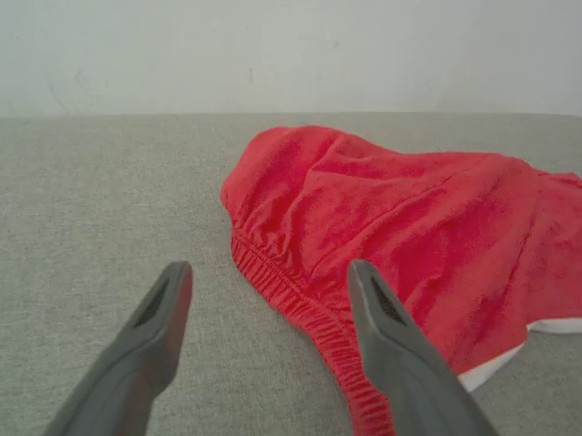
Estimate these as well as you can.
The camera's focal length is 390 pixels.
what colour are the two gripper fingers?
dark grey
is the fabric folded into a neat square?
No, the fabric is lying loosely crumpled, not folded into a square.
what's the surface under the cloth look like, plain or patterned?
grey with fine speckles
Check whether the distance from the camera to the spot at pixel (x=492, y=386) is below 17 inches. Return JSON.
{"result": true}
